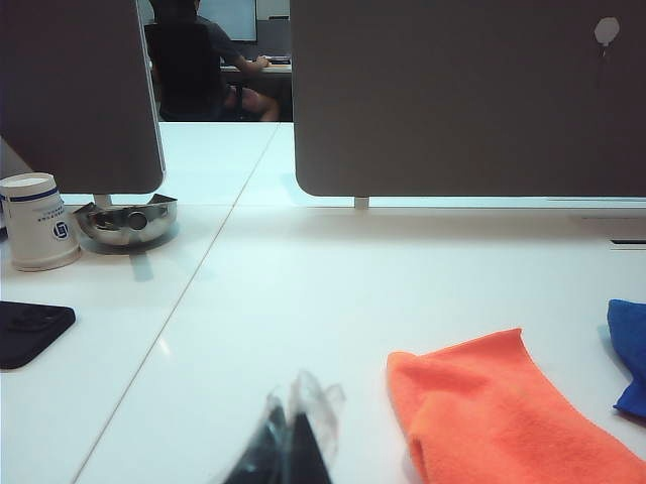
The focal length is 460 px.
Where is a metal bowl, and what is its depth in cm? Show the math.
Pixel: (122, 226)
Opposite edges: (125, 206), (130, 245)
Span in pixels = sqrt((130 - 125)^2 + (245 - 206)^2) = 39 px
Actual span: about 4.8 cm
Depth = focal length * actual span / span in pixels = 460 * 4.8 / 39 = 56.6 cm
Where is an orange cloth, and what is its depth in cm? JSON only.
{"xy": [486, 420], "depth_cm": 30.4}
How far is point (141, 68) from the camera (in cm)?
62.1
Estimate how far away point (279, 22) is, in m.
3.848
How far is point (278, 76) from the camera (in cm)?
323.7
